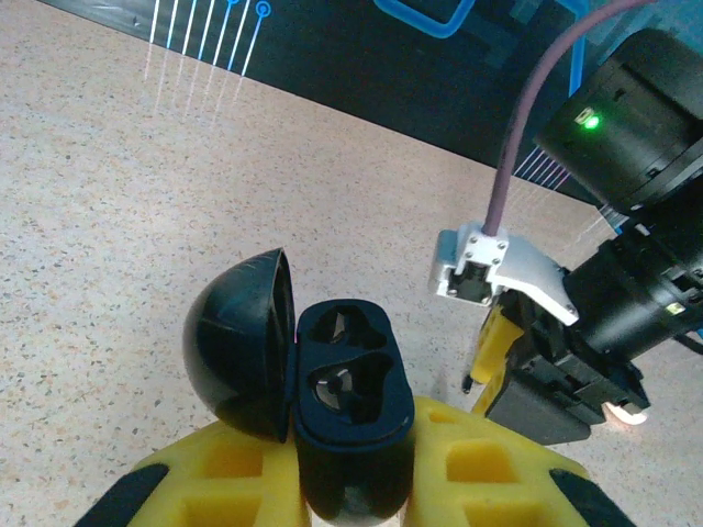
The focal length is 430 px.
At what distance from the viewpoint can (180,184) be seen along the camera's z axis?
0.371m

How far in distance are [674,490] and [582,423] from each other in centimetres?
27.2

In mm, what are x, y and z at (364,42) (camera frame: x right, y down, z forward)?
(17, -289, 557)

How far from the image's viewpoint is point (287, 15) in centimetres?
51.7

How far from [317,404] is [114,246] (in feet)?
0.939

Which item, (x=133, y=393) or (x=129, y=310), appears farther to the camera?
(x=129, y=310)

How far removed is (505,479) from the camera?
64 millimetres

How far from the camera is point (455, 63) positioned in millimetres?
601

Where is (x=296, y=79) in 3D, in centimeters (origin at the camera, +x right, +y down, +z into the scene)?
(-7.5, -24.8, 57.6)

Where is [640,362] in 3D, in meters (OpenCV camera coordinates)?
(0.366, 0.127, 0.535)

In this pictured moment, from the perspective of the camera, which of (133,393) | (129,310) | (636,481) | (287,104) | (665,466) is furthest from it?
(287,104)

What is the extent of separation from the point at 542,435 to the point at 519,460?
216 millimetres

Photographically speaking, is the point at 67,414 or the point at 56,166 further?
the point at 56,166

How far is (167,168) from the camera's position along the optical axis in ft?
1.238

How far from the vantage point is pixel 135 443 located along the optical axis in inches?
8.97

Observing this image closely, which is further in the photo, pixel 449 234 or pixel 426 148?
pixel 426 148

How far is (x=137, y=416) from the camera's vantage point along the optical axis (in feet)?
0.777

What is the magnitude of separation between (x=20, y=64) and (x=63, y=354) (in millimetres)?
301

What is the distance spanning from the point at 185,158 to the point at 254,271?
1.188 ft

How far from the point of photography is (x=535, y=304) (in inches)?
9.94

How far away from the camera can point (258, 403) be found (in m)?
0.061

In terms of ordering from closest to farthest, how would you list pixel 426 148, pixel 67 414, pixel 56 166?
pixel 67 414, pixel 56 166, pixel 426 148

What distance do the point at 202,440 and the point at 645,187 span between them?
0.215 m
